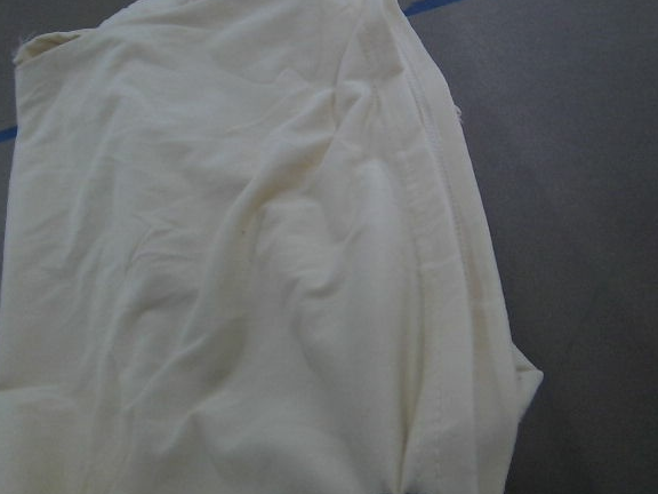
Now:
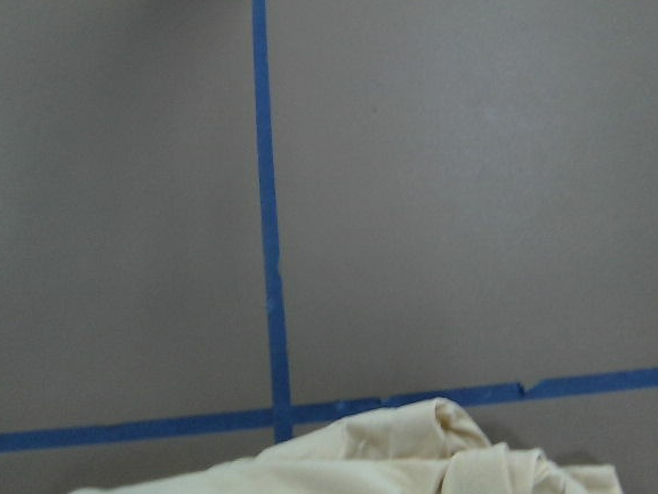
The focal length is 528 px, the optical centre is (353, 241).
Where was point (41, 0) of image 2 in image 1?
out of view
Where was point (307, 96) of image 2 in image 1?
out of view
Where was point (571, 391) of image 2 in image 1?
[438, 0]
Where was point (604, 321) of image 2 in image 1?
out of view
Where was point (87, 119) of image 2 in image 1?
out of view
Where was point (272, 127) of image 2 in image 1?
out of view
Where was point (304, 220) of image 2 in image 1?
out of view
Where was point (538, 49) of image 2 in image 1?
out of view
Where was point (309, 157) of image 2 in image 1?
out of view
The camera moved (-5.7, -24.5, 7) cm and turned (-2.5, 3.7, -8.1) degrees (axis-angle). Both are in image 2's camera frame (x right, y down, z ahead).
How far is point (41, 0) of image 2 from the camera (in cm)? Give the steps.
Same point in image 1: out of view, so can't triangulate
Depth by eye ≈ 40.5 cm
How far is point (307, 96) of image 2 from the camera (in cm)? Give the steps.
Same point in image 1: out of view, so can't triangulate
Depth by eye ≈ 35.5 cm
